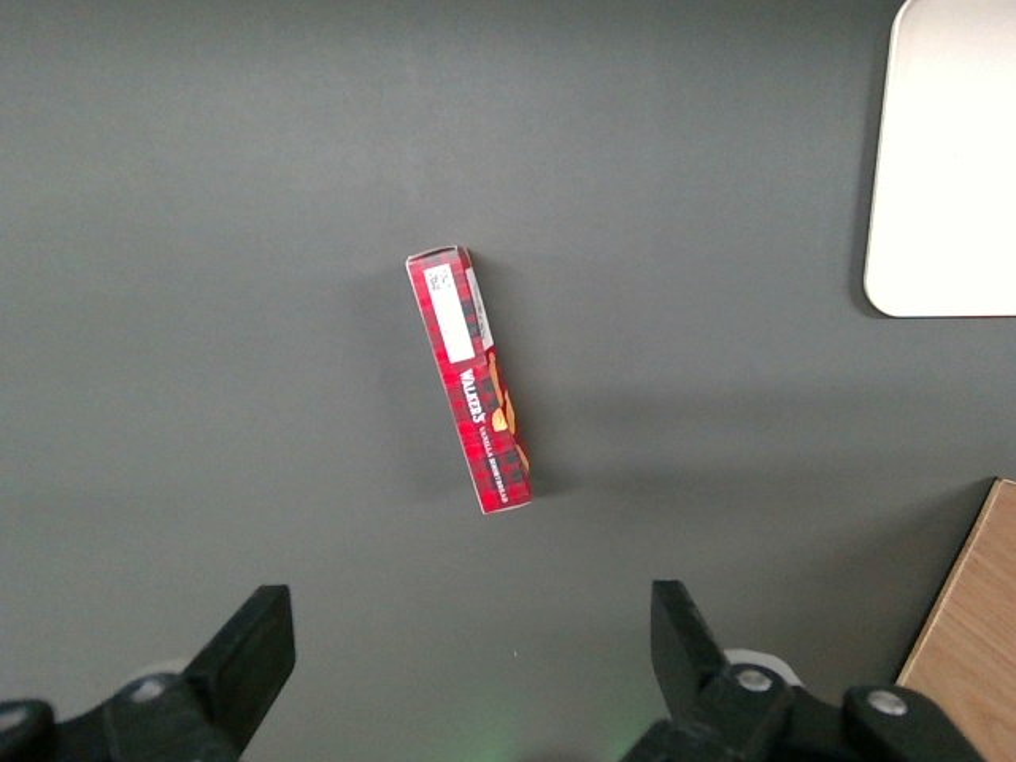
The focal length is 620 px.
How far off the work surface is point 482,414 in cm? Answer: Its height is 9.6 cm.
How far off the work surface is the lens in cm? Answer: The camera is at 56.6 cm.
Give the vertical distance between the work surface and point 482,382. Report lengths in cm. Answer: It's 9.6 cm up.
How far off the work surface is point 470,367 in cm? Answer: It's 9.8 cm up.
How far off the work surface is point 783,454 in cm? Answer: It's 0.0 cm up.
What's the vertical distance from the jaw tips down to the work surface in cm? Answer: I'd estimate 41.9 cm.
